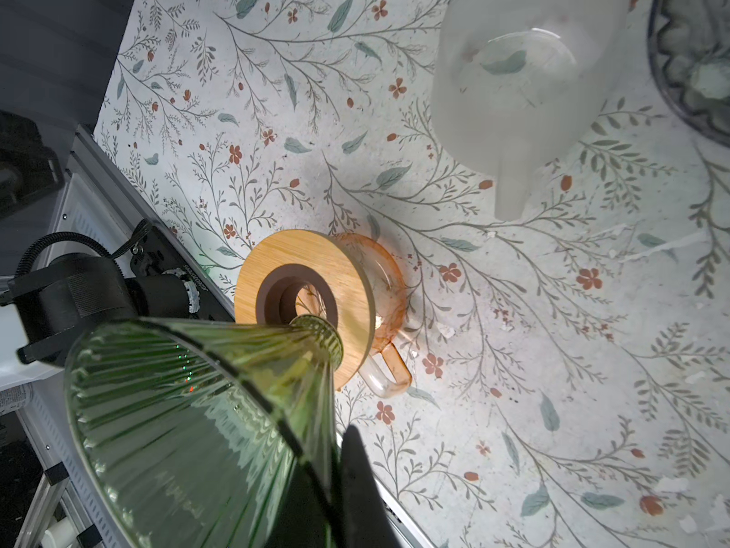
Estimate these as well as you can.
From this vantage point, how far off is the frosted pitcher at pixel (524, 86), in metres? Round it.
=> 0.22m
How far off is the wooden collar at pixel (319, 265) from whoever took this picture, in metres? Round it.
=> 0.18m
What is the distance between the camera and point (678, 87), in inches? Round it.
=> 5in
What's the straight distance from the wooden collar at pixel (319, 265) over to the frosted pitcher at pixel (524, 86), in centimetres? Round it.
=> 19cm
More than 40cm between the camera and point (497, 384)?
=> Nope
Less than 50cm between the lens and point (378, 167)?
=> Yep
